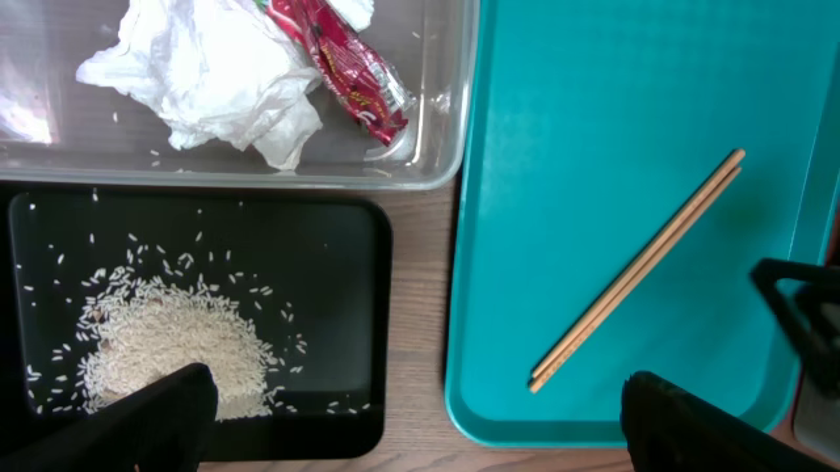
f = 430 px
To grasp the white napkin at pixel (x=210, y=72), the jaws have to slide left.
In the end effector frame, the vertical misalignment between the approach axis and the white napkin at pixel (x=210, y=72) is 5.1 cm up.
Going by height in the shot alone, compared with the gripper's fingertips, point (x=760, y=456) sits lower.
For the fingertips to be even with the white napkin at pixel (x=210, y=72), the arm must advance 18.6 cm.
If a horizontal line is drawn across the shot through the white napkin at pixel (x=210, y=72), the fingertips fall below it.
